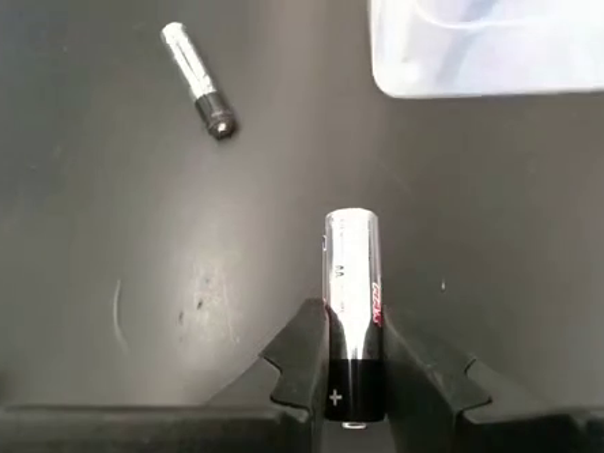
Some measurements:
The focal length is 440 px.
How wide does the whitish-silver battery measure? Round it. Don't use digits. one centimetre
